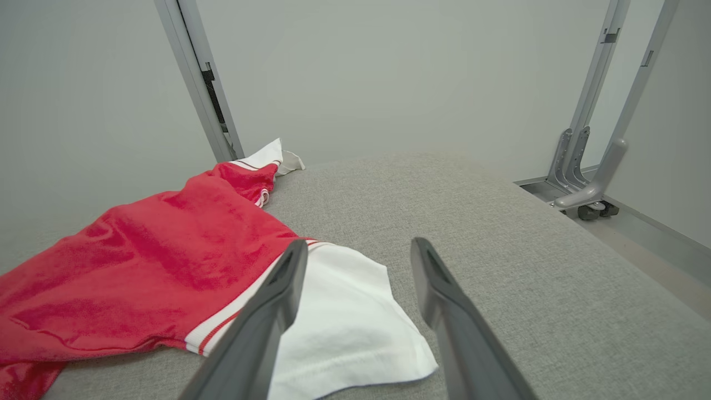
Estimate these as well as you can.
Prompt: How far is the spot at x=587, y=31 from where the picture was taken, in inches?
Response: 25.6 in

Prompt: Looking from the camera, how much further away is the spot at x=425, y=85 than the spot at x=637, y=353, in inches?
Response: 19.4 in

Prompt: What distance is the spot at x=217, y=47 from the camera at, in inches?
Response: 20.7 in

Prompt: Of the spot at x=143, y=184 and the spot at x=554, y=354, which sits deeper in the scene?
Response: The spot at x=143, y=184

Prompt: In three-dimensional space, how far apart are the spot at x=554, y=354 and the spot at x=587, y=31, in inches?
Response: 32.8 in

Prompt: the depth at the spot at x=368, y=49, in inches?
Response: 23.0 in

